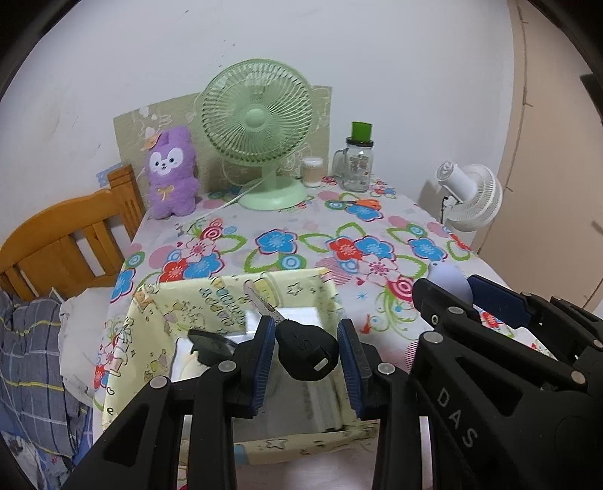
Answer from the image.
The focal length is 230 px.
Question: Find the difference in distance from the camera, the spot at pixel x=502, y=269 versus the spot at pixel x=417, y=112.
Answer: The spot at pixel x=502, y=269 is more remote from the camera than the spot at pixel x=417, y=112 by 39.9 centimeters.

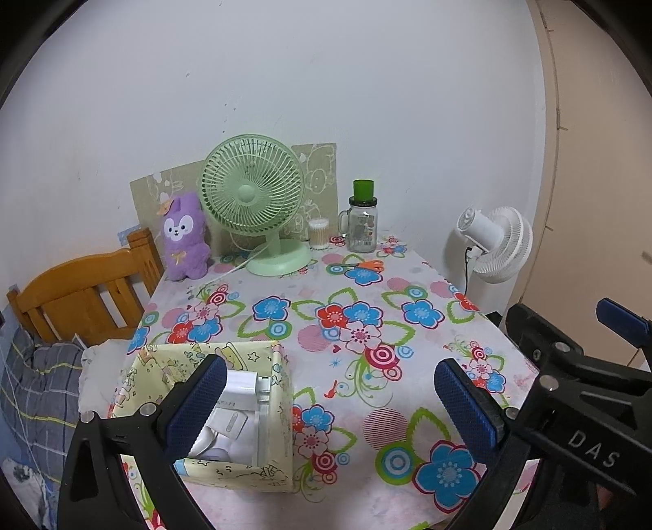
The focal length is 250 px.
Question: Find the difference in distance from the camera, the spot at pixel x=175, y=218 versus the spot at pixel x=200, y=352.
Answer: The spot at pixel x=175, y=218 is more remote from the camera than the spot at pixel x=200, y=352 by 26.9 centimeters.

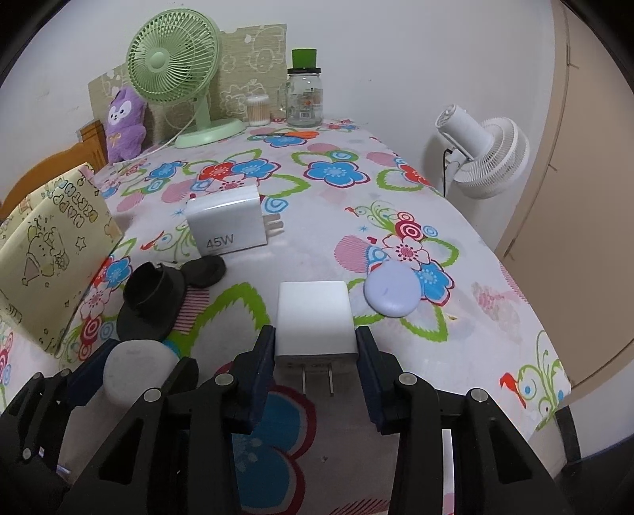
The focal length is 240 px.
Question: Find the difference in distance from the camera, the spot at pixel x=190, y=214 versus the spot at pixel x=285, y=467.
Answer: The spot at pixel x=190, y=214 is more remote from the camera than the spot at pixel x=285, y=467 by 6.5 centimeters.

